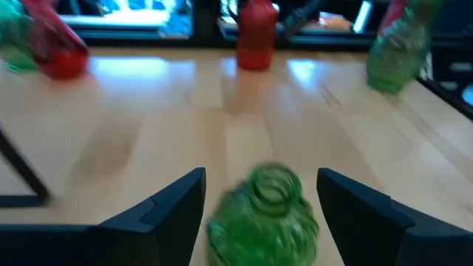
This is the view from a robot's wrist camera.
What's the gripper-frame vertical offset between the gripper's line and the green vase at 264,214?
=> Down by 0.021 m
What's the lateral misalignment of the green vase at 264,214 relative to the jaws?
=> Right by 0.002 m
